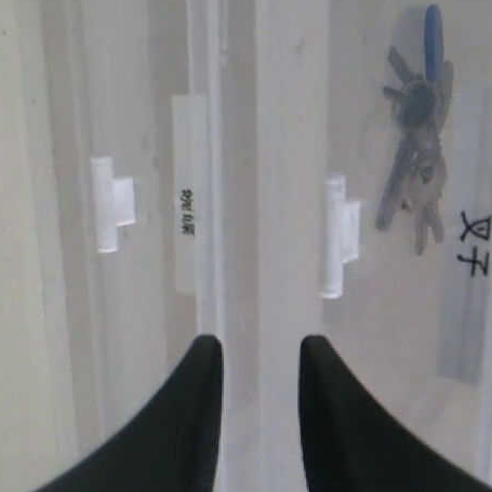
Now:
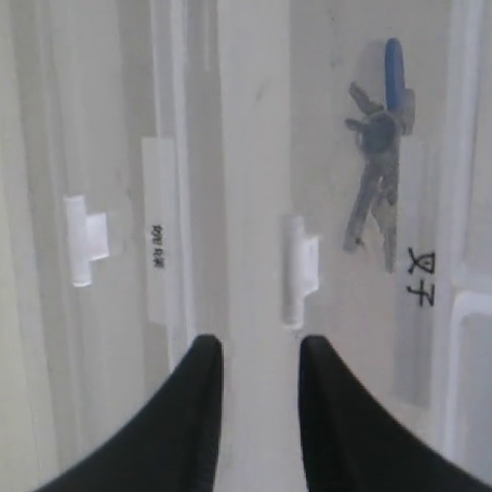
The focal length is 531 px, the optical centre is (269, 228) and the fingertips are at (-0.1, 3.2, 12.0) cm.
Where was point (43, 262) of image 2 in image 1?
[68, 226]
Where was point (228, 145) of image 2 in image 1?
[263, 107]
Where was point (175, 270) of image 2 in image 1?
[205, 238]
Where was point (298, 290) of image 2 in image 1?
[336, 258]
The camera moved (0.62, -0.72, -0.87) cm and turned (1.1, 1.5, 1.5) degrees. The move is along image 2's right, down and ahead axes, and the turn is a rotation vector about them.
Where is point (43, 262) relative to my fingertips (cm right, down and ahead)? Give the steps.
Same point in image 1: (68, 226)
Lens distortion: small
Without the rotation = (68, 226) rotated by (-1.1, -1.5, -1.5) degrees = (52, 242)
Disparity in y = 242 - 262 = -20 px
Pixels from centre = 242 - 228 = 14 px
Depth = (focal length * move down - pixels from centre * move ahead) / disparity = (531 * (-0.72) - 14 * (-0.87)) / (-20) = (-382.32 - (-12.18)) / (-20) = -370.14 / (-20) = 18.5 cm
Right of the camera = (x - centre x) * depth / focal length = (43 - 269) * 18.5 / 531 = -7.9 cm
Down from the camera = (y - centre y) * depth / focal length = (262 - 228) * 18.5 / 531 = 1.2 cm
From the fingertips = (right, down, depth) - fingertips = (-7.9, 1.2, 18.5) - (-0.1, 3.2, 12.0) = (-7.8, -2.0, 6.5) cm
Between the fingers? no
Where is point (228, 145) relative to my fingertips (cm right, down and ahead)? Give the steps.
Same point in image 1: (263, 107)
Lens distortion: small
Without the rotation = (263, 107) rotated by (-1.1, -1.5, -1.5) degrees = (246, 118)
Disparity in y = 118 - 145 = -27 px
Pixels from centre = 118 - 228 = -110 px
Depth = (focal length * move down - pixels from centre * move ahead) / disparity = (531 * (-0.72) - (-110) * (-0.87)) / (-27) = (-382.32 - 95.7) / (-27) = -478.02 / (-27) = 17.7 cm
Right of the camera = (x - centre x) * depth / focal length = (228 - 269) * 17.7 / 531 = -1.4 cm
Down from the camera = (y - centre y) * depth / focal length = (145 - 228) * 17.7 / 531 = -2.8 cm
From the fingertips = (right, down, depth) - fingertips = (-1.4, -2.8, 17.7) - (-0.1, 3.2, 12.0) = (-1.3, -6.0, 5.7) cm
Between the fingers? no
